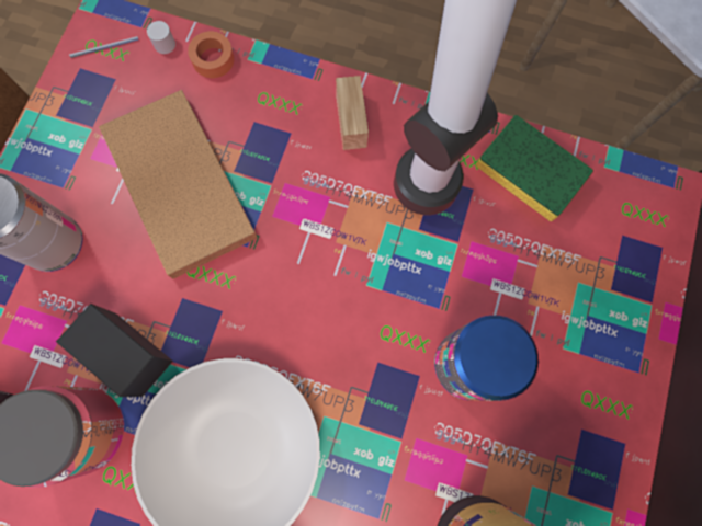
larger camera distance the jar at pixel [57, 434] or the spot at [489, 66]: the jar at pixel [57, 434]
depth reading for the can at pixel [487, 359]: 47 cm
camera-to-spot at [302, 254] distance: 60 cm
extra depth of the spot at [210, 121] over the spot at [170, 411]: 10 cm
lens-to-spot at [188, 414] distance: 55 cm
